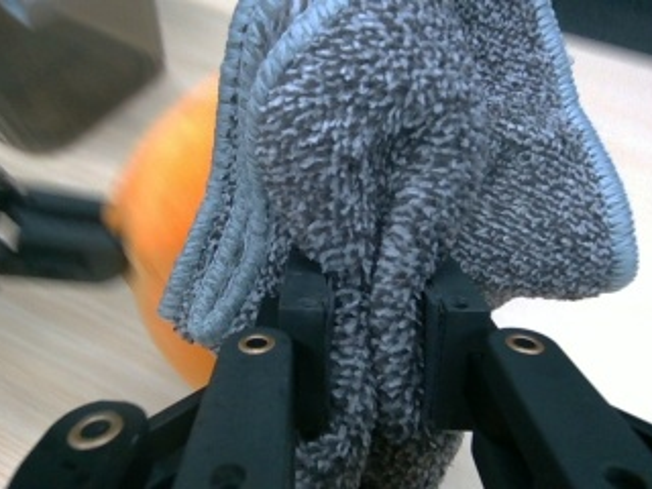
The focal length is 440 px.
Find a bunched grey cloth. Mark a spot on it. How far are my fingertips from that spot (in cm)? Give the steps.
Where the fingertips would meet: pixel (360, 270), depth ≈ 11.2 cm
Bunched grey cloth: pixel (424, 143), depth ≈ 7.9 cm
Ahead = object depth − fingertip depth = 7.9 − 11.2 = -3.3 cm
Right of the fingertips ≈ 0.9 cm
Down from the fingertips ≈ -2.5 cm
Total distance = √(ahead² + right² + down²) = √((-3.3)² + 0.9² + (-2.5)²) = 4.2 cm
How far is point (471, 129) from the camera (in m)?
0.079
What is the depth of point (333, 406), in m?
0.080
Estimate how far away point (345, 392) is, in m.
0.080
